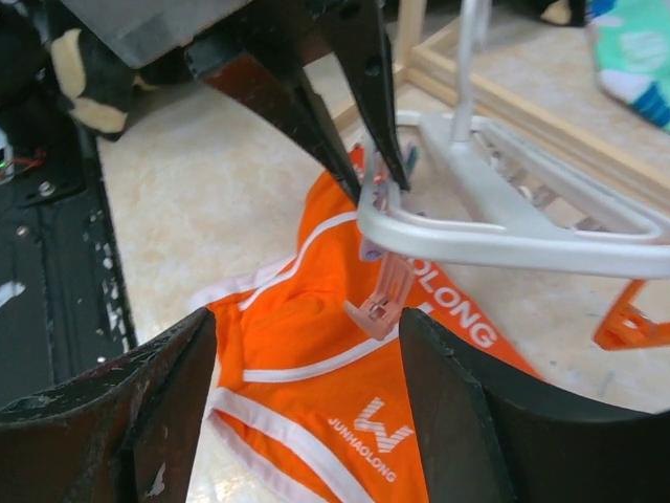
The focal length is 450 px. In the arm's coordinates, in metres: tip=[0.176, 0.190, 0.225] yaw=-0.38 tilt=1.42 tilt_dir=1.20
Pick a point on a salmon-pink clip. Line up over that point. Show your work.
Salmon-pink clip: at (376, 314)
Spot straight below the gripper: (332, 436)
Gap right in the picture ≈ 0.026 m
Gap up in the picture ≈ 0.027 m
Picture right, in the arm's axes = (cos(yaw), sin(yaw)) = (cos(-0.38), sin(-0.38)) = (0.929, -0.371)
Picture up, in the arm's axes = (-sin(yaw), cos(yaw)) = (0.371, 0.929)
Move = gap right × picture right + gap up × picture up = 0.026 × (0.929, -0.371) + 0.027 × (0.371, 0.929) = (0.034, 0.015) m
Goal = tip + move = (0.176, 0.190) + (0.034, 0.015) = (0.210, 0.205) m
Length of the move = √(0.034² + 0.015²) = 0.037 m
Already lined up (within 0.02 m)? 0.037 ≥ 0.02, so no
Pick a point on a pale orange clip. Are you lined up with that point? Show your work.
Pale orange clip: at (628, 330)
Spot straight below the gripper: (332, 436)
Gap right in the picture ≈ 0.135 m
Gap up in the picture ≈ 0.014 m
Picture right, in the arm's axes = (cos(yaw), sin(yaw)) = (cos(-0.38), sin(-0.38)) = (0.929, -0.371)
Picture up, in the arm's axes = (-sin(yaw), cos(yaw)) = (0.371, 0.929)
Move = gap right × picture right + gap up × picture up = 0.135 × (0.929, -0.371) + 0.014 × (0.371, 0.929) = (0.131, -0.037) m
Goal = tip + move = (0.176, 0.190) + (0.131, -0.037) = (0.307, 0.153) m
Length of the move = √(0.131² + (-0.037)²) = 0.136 m
Lined up (within 0.02 m)? 0.136 ≥ 0.02, so no
